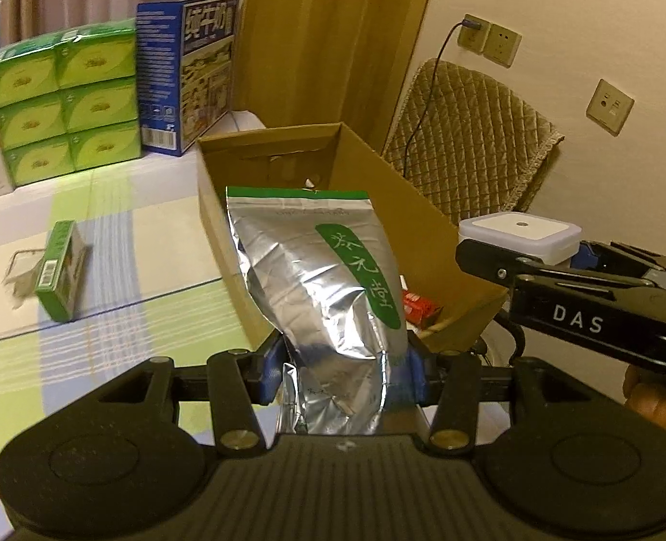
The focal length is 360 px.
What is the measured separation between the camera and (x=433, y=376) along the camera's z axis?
0.101 metres

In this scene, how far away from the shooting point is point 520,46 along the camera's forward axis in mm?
599

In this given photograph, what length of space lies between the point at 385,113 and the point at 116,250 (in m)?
0.835

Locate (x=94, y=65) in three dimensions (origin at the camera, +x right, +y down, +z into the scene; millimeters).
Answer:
(-361, -297, 384)

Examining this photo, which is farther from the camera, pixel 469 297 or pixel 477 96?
pixel 477 96

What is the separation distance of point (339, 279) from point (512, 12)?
0.823 m

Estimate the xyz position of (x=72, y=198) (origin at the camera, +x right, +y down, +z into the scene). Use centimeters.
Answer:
(-41.6, -10.7, 45.6)

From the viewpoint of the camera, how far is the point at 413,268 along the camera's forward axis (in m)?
0.429

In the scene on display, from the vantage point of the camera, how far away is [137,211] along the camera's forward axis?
467 mm

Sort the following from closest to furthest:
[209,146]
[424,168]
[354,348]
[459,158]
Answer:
[354,348] < [209,146] < [459,158] < [424,168]

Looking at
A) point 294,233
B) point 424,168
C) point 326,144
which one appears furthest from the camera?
point 424,168

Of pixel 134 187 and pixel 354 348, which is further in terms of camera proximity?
pixel 134 187

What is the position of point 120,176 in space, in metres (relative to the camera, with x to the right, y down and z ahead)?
(-0.359, -0.153, 0.514)

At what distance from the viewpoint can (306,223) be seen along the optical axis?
0.502 feet

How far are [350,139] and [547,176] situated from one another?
0.490 m

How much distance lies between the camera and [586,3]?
16.72 inches

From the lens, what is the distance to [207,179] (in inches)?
13.57

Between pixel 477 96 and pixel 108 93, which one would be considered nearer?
pixel 108 93

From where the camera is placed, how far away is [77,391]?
0.928ft

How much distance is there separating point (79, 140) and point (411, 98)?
0.763m

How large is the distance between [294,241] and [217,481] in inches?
4.11

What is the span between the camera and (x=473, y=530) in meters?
0.039

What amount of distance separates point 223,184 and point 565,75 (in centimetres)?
68.8
